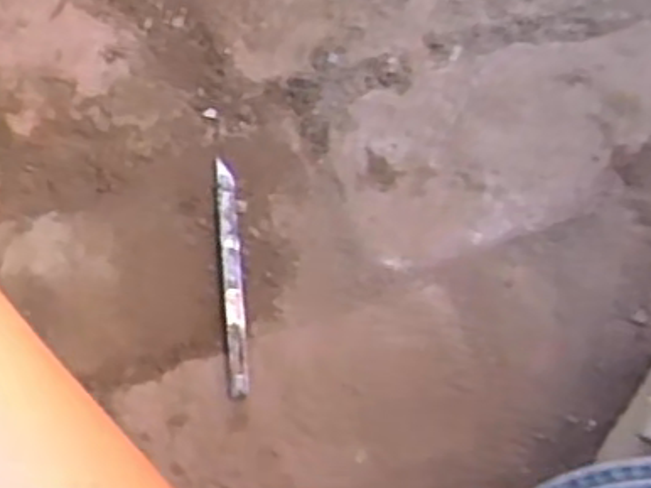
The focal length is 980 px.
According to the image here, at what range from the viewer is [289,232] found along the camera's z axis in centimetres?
59.5

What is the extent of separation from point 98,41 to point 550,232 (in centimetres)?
29.7

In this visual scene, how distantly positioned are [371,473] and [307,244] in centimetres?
14.7

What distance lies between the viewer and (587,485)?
20.21 inches

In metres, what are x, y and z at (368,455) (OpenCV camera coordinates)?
(0.026, 0.130, 0.604)

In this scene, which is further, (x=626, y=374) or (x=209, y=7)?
(x=626, y=374)

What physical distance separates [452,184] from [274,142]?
113mm

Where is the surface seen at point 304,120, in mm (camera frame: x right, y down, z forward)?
(-13, -74, 593)

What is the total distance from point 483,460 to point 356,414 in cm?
9.0

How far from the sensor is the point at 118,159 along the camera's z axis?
1.901 feet

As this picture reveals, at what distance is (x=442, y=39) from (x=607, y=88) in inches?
4.26

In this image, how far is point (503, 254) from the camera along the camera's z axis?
24.39 inches

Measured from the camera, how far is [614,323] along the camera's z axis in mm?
645

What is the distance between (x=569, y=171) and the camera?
626 mm

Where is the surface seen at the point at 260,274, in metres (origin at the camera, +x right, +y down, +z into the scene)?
(-0.039, 0.018, 0.593)

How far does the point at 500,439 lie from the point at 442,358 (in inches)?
2.65

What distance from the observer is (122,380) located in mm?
582

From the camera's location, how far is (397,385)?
1.992 ft

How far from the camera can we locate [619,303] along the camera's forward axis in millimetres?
643

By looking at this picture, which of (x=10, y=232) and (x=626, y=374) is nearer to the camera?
(x=10, y=232)
